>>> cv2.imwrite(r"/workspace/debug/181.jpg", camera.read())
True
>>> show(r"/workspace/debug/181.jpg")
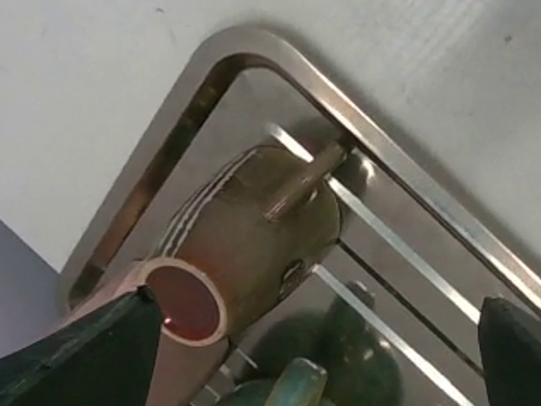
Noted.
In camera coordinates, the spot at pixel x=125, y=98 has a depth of 13.7 inches.
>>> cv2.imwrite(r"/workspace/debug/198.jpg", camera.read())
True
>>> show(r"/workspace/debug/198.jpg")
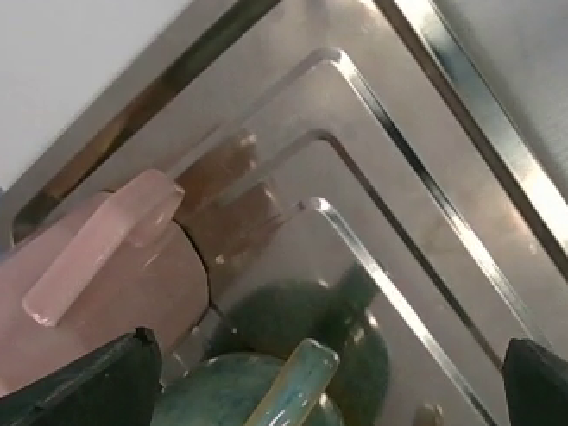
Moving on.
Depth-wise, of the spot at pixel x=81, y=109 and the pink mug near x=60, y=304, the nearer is the pink mug near x=60, y=304.
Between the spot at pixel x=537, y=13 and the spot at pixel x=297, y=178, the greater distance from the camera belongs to the spot at pixel x=297, y=178.
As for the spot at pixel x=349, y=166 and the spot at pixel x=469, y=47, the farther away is the spot at pixel x=349, y=166.
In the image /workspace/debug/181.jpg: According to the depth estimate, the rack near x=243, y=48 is 11.5 inches from the camera.
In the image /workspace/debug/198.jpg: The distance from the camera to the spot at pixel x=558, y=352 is 10.5 inches.
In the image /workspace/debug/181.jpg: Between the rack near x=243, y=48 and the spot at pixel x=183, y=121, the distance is 2.1 inches.
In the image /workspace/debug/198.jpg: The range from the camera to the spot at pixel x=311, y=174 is 11.1 inches.
